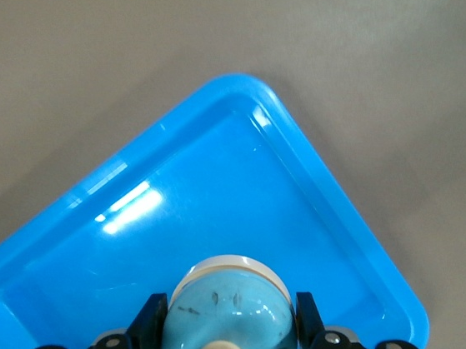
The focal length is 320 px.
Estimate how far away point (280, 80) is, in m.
0.254
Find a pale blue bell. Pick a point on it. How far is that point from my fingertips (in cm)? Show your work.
Where the fingertips would meet: pixel (230, 306), depth ≈ 16.4 cm
Pale blue bell: pixel (232, 308), depth ≈ 12.0 cm
Ahead = object depth - fingertip depth = 12.0 - 16.4 = -4.4 cm
Right of the fingertips ≈ 0.3 cm
Down from the fingertips ≈ -1.5 cm
Total distance = √(ahead² + right² + down²) = √((-4.4)² + 0.3² + (-1.5)²) = 4.7 cm
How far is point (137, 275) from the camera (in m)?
0.283
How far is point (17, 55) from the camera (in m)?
0.267
